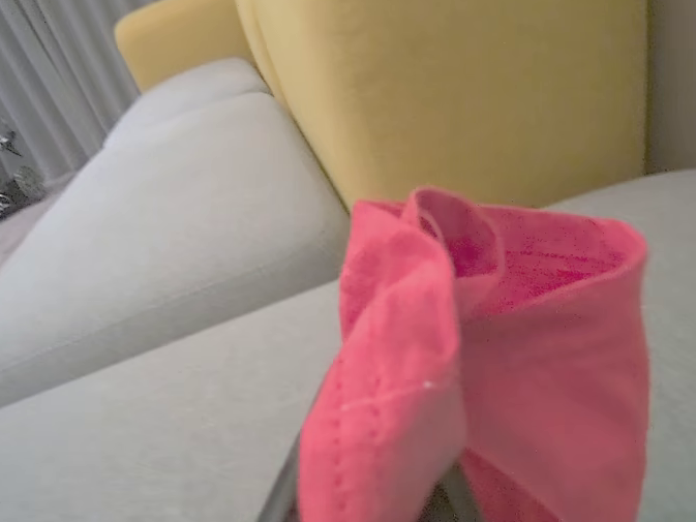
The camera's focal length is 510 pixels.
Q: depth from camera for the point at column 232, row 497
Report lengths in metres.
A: 0.231 metres.
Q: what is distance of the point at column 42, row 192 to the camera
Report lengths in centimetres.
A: 307.2 centimetres.
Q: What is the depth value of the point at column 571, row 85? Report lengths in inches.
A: 19.2 inches.
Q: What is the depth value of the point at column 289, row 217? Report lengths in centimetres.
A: 63.1 centimetres.
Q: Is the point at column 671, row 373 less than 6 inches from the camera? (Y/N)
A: N.
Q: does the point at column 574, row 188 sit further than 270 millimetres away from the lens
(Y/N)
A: Y.
